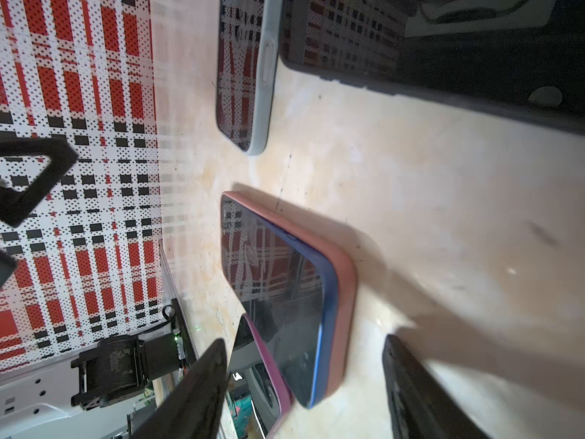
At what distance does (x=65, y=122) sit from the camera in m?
0.51

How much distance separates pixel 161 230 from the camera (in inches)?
27.17

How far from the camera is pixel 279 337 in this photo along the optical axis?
135 mm

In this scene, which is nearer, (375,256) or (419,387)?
(419,387)

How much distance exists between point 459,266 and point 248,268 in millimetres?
123

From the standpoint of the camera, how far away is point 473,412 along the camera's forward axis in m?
0.07

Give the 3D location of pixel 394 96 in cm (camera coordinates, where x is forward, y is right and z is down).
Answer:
(8.2, 3.5, -4.0)

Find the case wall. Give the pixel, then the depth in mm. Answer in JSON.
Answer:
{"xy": [345, 304], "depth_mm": 104}

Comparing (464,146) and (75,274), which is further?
(75,274)

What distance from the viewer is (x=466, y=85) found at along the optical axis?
5.9 cm

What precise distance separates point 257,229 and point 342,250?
0.192 feet

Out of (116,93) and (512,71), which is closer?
(512,71)

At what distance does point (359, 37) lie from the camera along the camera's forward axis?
8.0 centimetres

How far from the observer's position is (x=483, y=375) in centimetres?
7.0

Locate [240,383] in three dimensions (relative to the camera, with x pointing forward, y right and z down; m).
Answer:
(0.219, -0.044, 0.134)

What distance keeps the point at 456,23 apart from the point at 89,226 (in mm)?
746

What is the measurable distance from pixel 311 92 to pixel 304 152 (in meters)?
0.03

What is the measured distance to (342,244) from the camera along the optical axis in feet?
0.36
